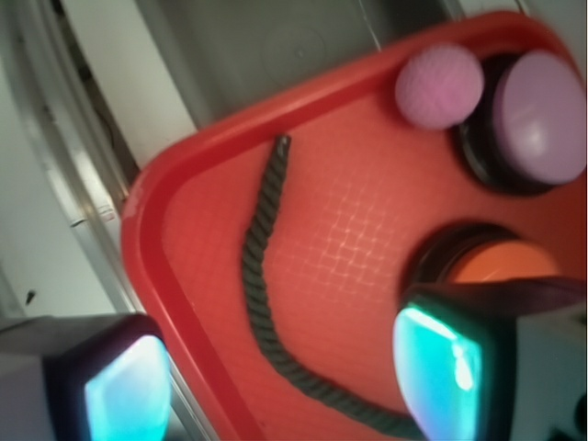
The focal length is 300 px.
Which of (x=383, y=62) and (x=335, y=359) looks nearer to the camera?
(x=383, y=62)

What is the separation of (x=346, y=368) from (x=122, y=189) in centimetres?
16.4

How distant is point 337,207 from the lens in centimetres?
17.0

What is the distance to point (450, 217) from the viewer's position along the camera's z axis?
17.1 cm

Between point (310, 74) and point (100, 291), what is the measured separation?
6.86 inches

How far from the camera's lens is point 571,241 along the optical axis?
17.3 cm

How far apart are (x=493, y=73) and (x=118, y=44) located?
0.204m

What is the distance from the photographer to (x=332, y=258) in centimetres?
17.2

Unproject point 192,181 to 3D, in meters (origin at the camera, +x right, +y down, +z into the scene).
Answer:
(-0.048, -0.024, 0.167)

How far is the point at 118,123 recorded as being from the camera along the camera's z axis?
0.169 m

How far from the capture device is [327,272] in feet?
0.567

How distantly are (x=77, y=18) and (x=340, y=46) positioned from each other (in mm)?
154

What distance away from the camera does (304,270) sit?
6.80 inches

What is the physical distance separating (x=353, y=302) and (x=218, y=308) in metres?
0.078

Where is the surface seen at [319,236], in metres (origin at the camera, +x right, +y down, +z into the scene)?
(0.022, 0.007, 0.171)

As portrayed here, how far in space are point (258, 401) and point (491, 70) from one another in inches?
8.89

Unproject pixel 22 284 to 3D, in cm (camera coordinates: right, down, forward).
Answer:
(-15.9, 3.7, 17.4)

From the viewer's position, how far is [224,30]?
0.166 m

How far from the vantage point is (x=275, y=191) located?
0.161m
